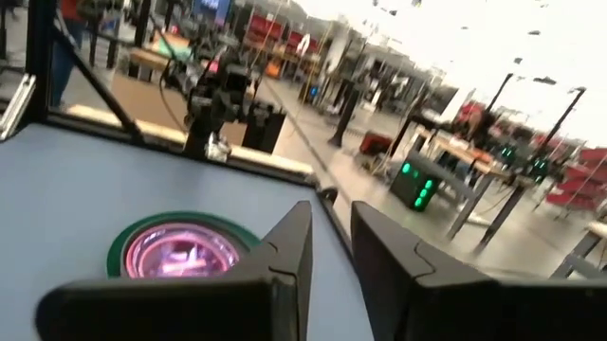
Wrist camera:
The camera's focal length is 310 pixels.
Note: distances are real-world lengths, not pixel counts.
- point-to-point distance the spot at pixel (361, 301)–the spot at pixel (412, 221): 2.79 m
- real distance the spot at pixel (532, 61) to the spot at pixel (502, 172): 1.63 m
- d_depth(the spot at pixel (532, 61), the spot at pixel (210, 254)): 3.03 m
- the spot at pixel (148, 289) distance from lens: 0.04 m
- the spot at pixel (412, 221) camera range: 3.15 m
